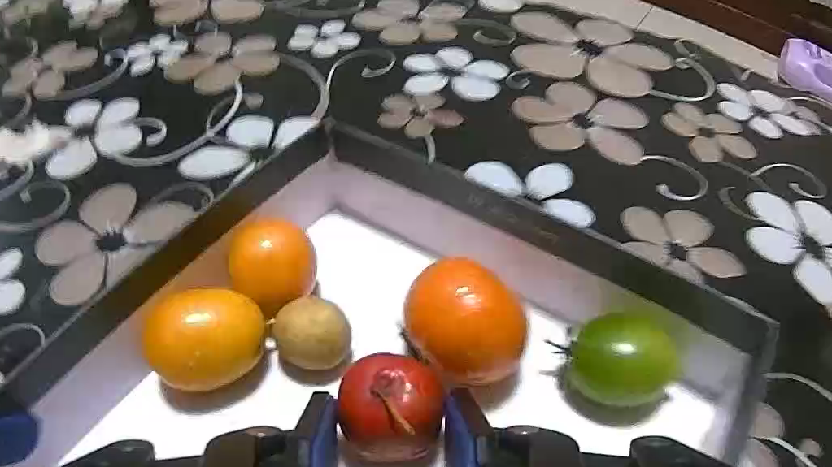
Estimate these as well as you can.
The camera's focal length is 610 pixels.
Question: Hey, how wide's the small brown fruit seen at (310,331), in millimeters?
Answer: ~25 millimeters.

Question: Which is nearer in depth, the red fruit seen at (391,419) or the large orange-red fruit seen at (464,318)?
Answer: The red fruit.

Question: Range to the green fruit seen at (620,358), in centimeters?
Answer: ~17 centimeters.

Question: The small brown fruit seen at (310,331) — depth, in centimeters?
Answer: ~18 centimeters.

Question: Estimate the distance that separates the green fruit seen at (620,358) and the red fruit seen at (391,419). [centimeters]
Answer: ~8 centimeters.

